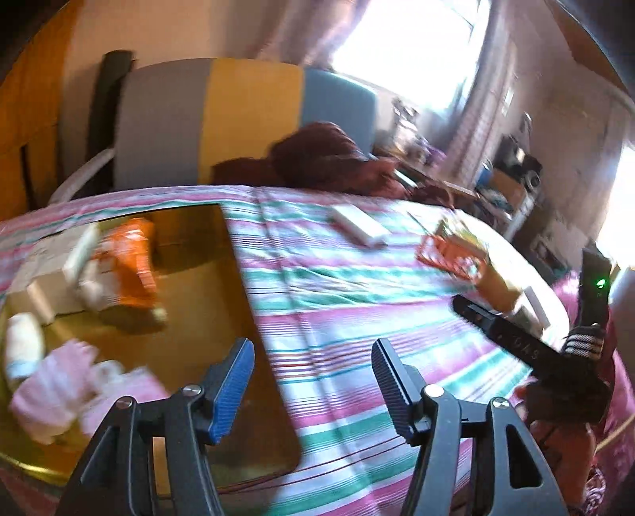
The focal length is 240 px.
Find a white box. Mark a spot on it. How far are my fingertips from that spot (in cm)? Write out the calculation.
Where the fingertips would meet: at (311, 340), depth ≈ 13.1 cm
White box: at (358, 230), depth ≈ 37.5 cm
Forward = object depth − fingertip depth = 37.5 − 13.1 = 24.4 cm
Right of the fingertips ≈ 7.4 cm
Down from the fingertips ≈ -10.9 cm
Straight-line distance = √(forward² + right² + down²) = √(24.4² + 7.4² + (-10.9)²) = 27.7 cm
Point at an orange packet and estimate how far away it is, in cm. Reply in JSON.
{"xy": [135, 266], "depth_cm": 17.2}
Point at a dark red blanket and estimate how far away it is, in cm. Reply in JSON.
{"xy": [329, 158], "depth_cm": 47.1}
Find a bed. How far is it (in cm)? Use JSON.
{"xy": [357, 301], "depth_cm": 27.3}
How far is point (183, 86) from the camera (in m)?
0.603
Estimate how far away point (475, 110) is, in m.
1.109
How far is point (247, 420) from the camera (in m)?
0.153
